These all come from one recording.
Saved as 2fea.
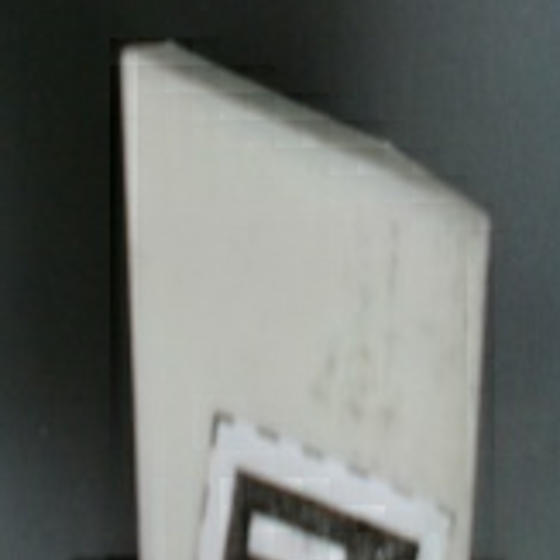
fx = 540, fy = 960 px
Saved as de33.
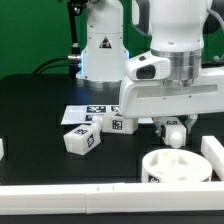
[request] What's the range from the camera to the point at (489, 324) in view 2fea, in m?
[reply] approx. 0.094 m
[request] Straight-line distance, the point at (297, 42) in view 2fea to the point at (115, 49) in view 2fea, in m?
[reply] approx. 0.028 m
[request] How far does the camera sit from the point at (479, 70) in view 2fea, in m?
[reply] approx. 0.088 m
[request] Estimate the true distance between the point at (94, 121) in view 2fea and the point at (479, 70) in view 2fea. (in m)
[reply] approx. 0.060 m
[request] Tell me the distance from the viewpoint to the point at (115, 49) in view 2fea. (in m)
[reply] approx. 0.082 m
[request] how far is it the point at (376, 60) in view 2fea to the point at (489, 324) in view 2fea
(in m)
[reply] approx. 0.032 m
